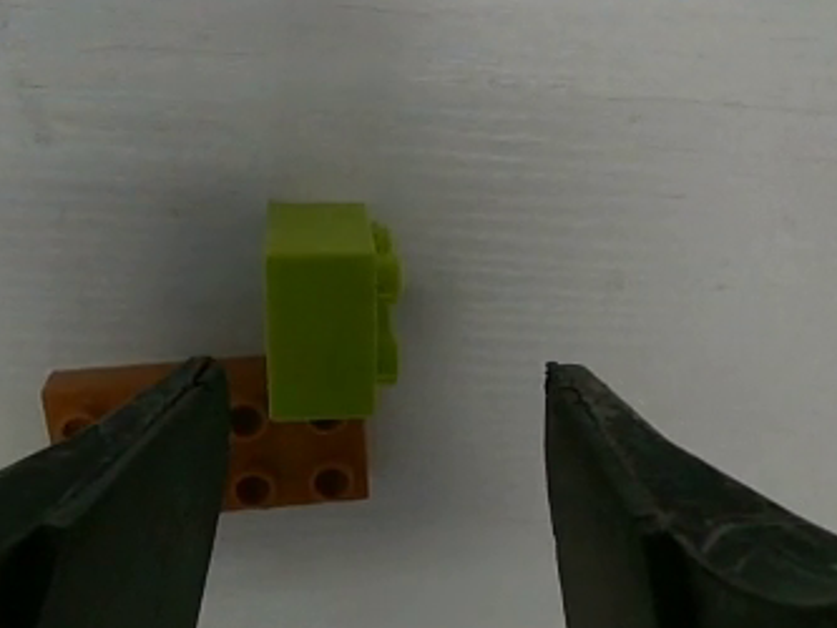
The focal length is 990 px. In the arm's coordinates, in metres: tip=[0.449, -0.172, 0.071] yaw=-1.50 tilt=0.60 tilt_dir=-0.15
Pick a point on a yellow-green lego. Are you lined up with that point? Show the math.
Yellow-green lego: at (325, 312)
Spot straight below the gripper: (368, 328)
Gap right in the image: about -0.008 m
Gap up in the image: about 0.004 m
Image right, in the arm's axes = (cos(yaw), sin(yaw)) = (cos(-1.50), sin(-1.50)) = (0.071, -0.997)
Image up, in the arm's axes = (-sin(yaw), cos(yaw)) = (0.997, 0.071)
Move = gap right * image right + gap up * image up = -0.008 * (0.071, -0.997) + 0.004 * (0.997, 0.071) = (0.003, 0.008) m
Goal = tip + move = (0.449, -0.172) + (0.003, 0.008) = (0.452, -0.164) m
Length of the move = sqrt(0.003^2 + 0.008^2) = 0.009 m
Lined up (within 0.02 m)? 0.009 < 0.02, so yes
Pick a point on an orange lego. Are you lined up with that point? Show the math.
Orange lego: at (292, 450)
Spot straight below the gripper: (368, 328)
Gap right in the image: about -0.015 m
Gap up in the image: about -0.035 m
Image right, in the arm's axes = (cos(yaw), sin(yaw)) = (cos(-1.50), sin(-1.50)) = (0.071, -0.997)
Image up, in the arm's axes = (-sin(yaw), cos(yaw)) = (0.997, 0.071)
Move = gap right * image right + gap up * image up = -0.015 * (0.071, -0.997) + (-0.035) * (0.997, 0.071) = (-0.036, 0.012) m
Goal = tip + move = (0.449, -0.172) + (-0.036, 0.012) = (0.413, -0.160) m
Length of the move = sqrt((-0.036)^2 + 0.012^2) = 0.038 m
Lined up (within 0.02 m)? 0.038 >= 0.02, so no
